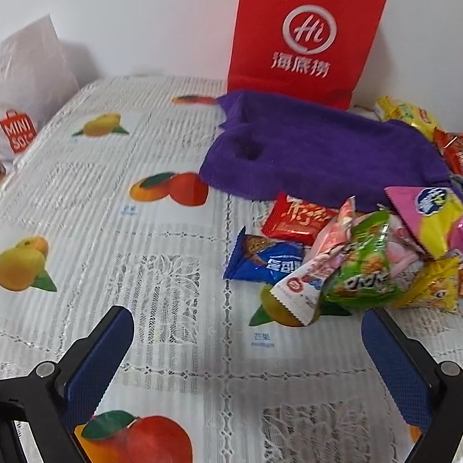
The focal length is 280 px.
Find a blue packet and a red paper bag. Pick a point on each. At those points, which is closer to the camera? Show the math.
Blue packet: at (259, 259), depth ≈ 22.9 cm
Red paper bag: at (308, 20), depth ≈ 33.8 cm
Comparison: 22.9 < 33.8
Closer: blue packet
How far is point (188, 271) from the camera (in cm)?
22.4
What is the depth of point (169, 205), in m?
0.269
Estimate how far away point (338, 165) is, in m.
0.359
